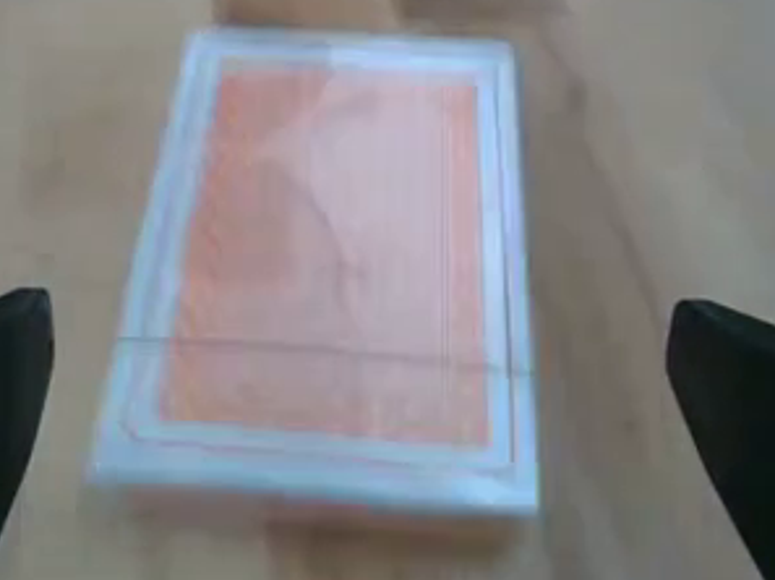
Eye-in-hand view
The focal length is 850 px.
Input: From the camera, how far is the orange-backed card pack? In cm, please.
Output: 13.7 centimeters.
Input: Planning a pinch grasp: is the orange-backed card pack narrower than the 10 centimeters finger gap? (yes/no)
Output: Yes.
